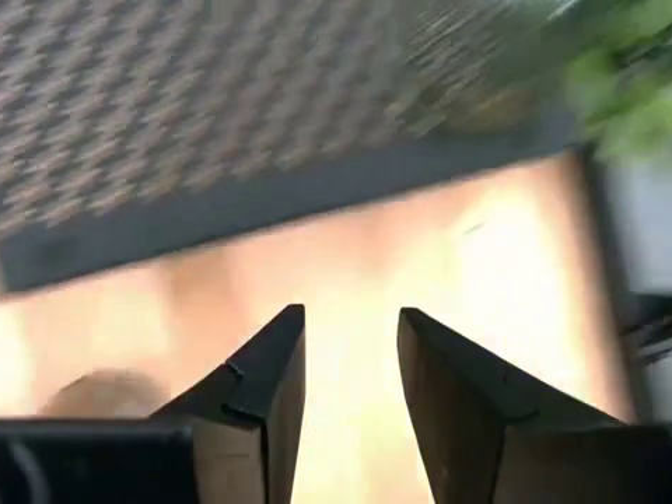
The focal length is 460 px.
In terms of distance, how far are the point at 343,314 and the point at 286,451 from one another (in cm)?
22.4

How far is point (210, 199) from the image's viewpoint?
0.504ft

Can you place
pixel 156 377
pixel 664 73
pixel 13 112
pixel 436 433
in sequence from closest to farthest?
1. pixel 436 433
2. pixel 13 112
3. pixel 664 73
4. pixel 156 377

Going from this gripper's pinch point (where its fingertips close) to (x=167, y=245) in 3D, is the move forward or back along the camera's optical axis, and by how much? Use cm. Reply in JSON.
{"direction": "forward", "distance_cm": 4.2}

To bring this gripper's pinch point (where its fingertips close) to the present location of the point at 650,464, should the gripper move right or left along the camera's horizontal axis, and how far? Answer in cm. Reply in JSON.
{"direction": "right", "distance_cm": 2.0}

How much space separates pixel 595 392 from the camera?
1.085ft

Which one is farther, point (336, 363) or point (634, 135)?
point (336, 363)

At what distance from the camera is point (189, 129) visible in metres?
0.151

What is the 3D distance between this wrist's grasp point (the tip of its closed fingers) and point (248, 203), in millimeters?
68

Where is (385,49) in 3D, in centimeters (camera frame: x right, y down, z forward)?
(1.7, -7.2, 16.3)

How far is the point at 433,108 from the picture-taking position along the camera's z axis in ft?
0.540

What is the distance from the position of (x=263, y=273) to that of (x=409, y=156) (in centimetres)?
15.3

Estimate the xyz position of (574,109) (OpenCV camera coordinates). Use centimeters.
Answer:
(9.1, -5.4, 17.7)

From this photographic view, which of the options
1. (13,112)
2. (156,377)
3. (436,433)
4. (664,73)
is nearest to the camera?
(436,433)

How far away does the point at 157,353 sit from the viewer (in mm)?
280

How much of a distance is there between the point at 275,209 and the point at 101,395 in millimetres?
178

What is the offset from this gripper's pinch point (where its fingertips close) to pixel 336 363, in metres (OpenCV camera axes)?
(-0.005, 0.054, 0.190)

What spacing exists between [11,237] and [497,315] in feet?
0.930

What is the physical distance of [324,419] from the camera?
298mm

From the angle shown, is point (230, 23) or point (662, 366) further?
point (662, 366)

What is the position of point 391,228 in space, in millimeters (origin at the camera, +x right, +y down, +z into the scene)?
(36, -15, 305)

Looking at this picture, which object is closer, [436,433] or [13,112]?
[436,433]

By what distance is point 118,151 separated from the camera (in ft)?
0.481

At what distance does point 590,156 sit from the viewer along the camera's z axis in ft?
1.063

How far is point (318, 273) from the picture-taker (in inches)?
11.69

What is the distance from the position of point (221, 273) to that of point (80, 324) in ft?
0.300

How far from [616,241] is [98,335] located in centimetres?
34.5
